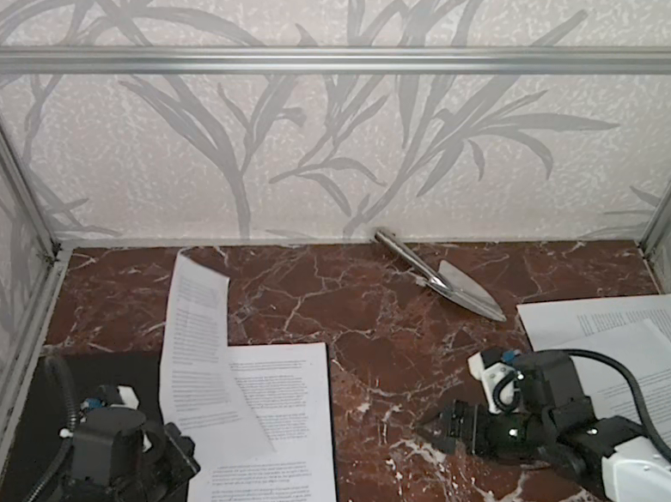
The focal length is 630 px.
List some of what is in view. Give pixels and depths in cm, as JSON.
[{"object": "aluminium frame post", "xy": [32, 208], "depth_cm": 117.4}, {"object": "silver metal trowel", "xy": [452, 280], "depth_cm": 116.8}]
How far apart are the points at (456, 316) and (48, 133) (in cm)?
77.5
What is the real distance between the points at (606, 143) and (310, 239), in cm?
56.8
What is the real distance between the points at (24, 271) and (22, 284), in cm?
2.8
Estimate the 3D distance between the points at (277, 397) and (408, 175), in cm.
47.6
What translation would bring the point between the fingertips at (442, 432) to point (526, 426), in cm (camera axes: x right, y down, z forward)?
7.9, -3.3, -11.7
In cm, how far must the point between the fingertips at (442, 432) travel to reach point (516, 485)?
16.0
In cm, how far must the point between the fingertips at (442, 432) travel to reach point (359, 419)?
16.4
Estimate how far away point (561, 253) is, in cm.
123.3
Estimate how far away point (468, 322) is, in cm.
112.3
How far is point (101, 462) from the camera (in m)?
0.586
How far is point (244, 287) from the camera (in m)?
1.177
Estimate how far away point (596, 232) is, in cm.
128.0
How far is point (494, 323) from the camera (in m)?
1.121
